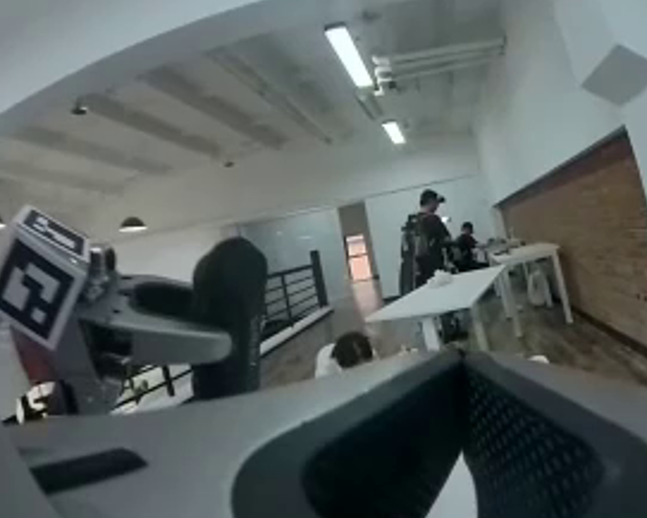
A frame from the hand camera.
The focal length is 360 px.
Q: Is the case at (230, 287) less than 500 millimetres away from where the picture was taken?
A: Yes.
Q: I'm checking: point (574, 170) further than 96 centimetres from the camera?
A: Yes.
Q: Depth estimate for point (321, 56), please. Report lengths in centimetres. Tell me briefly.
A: Point (321, 56) is at a depth of 296.7 centimetres.
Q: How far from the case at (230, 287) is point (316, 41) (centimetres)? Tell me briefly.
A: Measured point to point, point (316, 41) and the case at (230, 287) are 303.8 centimetres apart.
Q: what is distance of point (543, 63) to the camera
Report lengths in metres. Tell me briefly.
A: In camera coordinates, point (543, 63) has a depth of 1.685 metres.
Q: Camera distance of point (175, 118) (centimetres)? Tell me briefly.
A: From where the picture was taken, point (175, 118) is about 403.3 centimetres away.
